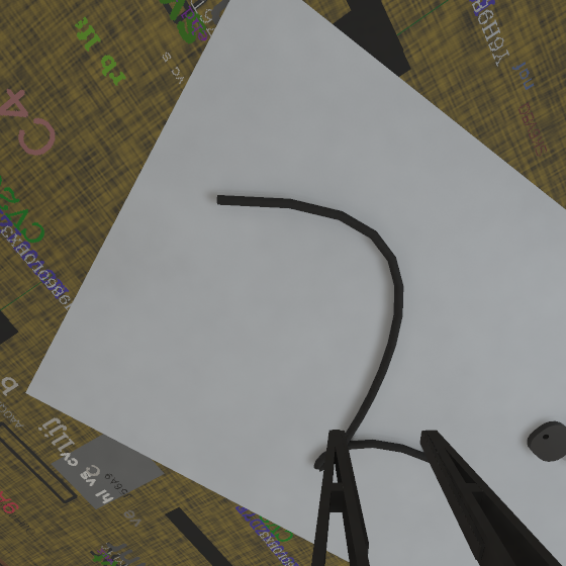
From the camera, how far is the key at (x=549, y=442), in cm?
23.1 centimeters.
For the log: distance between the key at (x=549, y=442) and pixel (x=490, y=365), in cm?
7.1 centimeters.
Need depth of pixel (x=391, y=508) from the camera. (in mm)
255 millimeters.
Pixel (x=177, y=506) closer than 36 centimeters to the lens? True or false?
True.
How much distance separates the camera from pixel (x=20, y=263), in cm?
20.7 centimeters.
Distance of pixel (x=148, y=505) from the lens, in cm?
25.9 centimeters.
